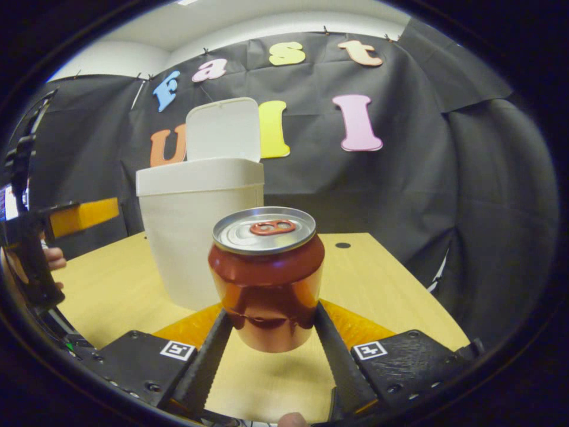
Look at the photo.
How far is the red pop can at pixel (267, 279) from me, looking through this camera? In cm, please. 8.0
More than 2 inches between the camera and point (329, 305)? Yep
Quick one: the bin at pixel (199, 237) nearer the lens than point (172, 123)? Yep
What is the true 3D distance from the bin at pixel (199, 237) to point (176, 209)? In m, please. 0.060
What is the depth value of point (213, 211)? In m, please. 0.254
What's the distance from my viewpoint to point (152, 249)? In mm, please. 274
